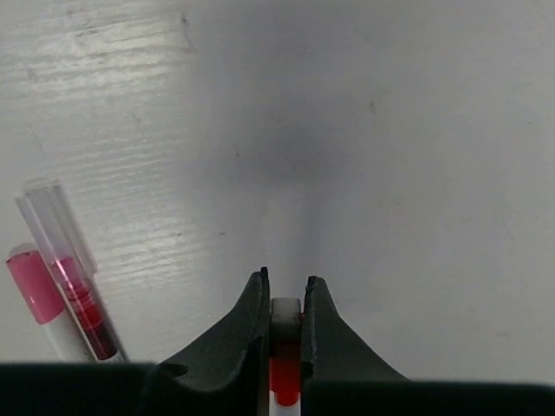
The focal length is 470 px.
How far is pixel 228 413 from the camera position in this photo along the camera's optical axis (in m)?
0.062

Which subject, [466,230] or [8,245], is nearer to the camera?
[8,245]

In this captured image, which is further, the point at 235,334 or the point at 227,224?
the point at 227,224

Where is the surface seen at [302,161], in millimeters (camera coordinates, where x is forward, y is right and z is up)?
(211, 12, 21)

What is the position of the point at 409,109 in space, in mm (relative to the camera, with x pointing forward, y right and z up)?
(210, 60, 45)

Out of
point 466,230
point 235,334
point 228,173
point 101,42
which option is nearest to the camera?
point 235,334

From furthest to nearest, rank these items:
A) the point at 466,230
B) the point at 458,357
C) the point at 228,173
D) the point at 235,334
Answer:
the point at 458,357
the point at 466,230
the point at 228,173
the point at 235,334

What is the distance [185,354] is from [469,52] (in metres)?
0.186

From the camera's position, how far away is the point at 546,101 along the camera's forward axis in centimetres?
21.8

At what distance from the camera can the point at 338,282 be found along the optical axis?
0.761 ft

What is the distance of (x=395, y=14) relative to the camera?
19.7cm

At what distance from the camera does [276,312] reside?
4.63 inches

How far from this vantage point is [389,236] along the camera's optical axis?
0.748 ft

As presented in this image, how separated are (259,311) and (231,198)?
0.353 ft

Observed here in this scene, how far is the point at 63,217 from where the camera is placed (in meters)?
0.204

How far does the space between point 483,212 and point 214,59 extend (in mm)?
150

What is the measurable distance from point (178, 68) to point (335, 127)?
70mm

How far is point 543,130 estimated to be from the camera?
0.729ft

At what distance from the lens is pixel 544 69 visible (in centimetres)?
21.3

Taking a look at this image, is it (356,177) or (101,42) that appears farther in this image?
(356,177)

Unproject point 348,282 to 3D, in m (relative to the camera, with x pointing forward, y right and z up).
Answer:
(0.233, 0.036, -0.038)

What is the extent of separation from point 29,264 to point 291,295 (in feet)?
0.384

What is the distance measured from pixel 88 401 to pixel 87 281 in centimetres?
19.5
